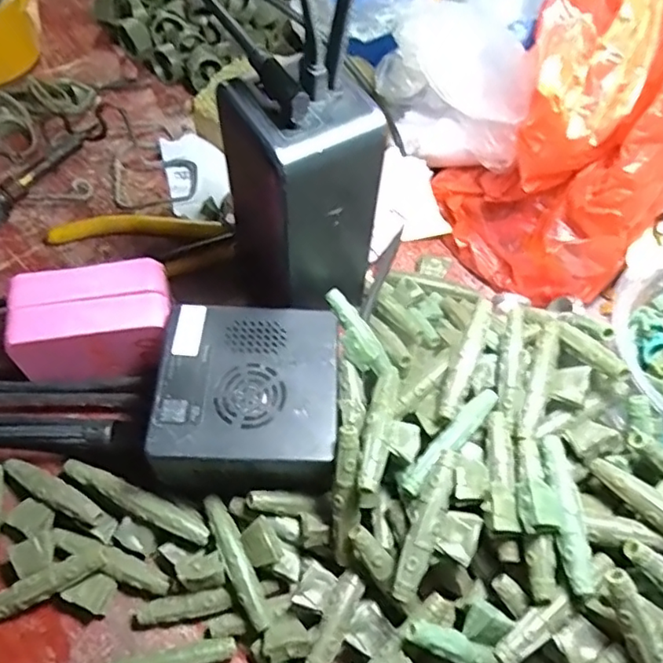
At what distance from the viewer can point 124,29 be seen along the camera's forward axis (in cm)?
43.9

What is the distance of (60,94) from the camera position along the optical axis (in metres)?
0.407

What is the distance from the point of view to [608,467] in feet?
0.743

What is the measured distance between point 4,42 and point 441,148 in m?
0.332

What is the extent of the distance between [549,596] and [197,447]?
139mm

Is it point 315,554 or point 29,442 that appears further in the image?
point 29,442

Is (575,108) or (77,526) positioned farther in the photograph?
(77,526)

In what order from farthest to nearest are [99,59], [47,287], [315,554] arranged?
[99,59] > [47,287] > [315,554]

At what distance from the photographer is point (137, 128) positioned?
39.5 cm

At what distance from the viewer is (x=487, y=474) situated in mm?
229

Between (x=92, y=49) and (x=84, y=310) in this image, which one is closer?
(x=84, y=310)

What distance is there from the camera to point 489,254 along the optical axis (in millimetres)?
332

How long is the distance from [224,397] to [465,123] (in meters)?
0.216

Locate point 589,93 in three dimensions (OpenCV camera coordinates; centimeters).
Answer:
(9.8, -9.1, 22.4)

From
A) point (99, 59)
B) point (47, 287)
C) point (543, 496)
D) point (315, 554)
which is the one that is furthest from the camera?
point (99, 59)

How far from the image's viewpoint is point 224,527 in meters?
0.243

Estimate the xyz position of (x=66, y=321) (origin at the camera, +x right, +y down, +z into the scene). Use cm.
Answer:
(-11.8, -0.4, 26.2)

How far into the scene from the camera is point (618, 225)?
28.2 cm

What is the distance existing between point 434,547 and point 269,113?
0.170 m

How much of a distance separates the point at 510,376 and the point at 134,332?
6.56 inches

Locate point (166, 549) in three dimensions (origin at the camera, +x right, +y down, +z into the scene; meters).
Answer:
(-0.070, 0.092, 0.247)

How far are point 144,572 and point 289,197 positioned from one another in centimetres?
16.4

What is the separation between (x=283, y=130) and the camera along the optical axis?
0.677 ft
